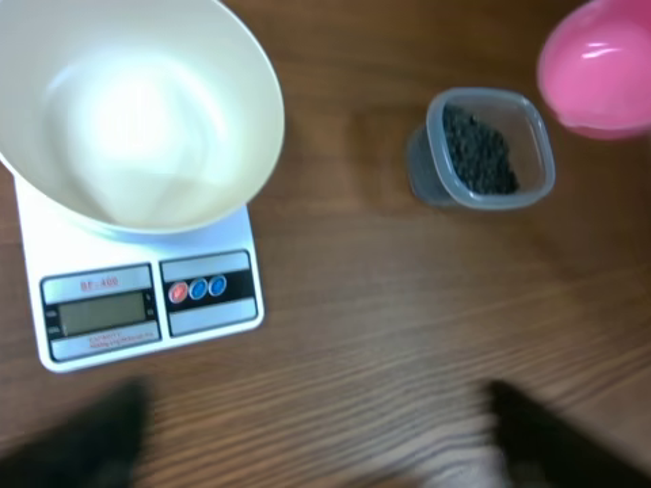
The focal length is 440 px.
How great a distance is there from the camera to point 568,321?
1.791 feet

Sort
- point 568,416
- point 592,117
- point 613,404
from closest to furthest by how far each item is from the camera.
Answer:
point 592,117, point 568,416, point 613,404

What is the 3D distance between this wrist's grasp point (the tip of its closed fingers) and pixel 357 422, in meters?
0.32

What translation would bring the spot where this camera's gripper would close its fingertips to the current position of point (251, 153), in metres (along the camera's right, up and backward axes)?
(-0.051, 0.096, -0.208)

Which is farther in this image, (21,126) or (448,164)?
(448,164)

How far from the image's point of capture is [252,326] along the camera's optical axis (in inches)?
13.52

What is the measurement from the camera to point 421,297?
444mm

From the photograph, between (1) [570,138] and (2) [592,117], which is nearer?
(2) [592,117]

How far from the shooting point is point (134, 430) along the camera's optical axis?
0.274 feet

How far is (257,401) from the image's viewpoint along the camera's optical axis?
13.72 inches

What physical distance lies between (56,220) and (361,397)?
279mm

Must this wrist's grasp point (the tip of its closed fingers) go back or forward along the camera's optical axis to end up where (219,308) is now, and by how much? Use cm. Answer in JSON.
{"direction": "forward", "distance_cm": 23.7}

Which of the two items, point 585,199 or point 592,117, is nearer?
point 592,117

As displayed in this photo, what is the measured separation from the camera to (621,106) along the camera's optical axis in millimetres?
232

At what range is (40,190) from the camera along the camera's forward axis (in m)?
0.22

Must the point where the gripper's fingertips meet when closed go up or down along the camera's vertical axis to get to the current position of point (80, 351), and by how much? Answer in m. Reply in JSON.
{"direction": "down", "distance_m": 0.036}

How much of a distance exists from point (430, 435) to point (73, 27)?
0.43 metres

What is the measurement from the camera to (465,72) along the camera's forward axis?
54.6 centimetres

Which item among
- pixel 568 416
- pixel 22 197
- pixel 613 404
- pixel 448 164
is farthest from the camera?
pixel 613 404

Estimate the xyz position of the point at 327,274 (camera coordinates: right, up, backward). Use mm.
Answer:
(2, -28, -400)

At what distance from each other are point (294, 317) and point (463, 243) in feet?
0.72

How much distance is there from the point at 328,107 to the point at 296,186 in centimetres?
9.5

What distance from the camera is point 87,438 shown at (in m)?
0.07

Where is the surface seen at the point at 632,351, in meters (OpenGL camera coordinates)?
(0.424, -0.149, -0.596)

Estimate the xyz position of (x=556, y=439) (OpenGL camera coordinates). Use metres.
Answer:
(0.036, -0.031, -0.068)

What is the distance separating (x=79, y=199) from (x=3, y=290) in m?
0.08

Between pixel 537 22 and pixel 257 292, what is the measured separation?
60.3 centimetres
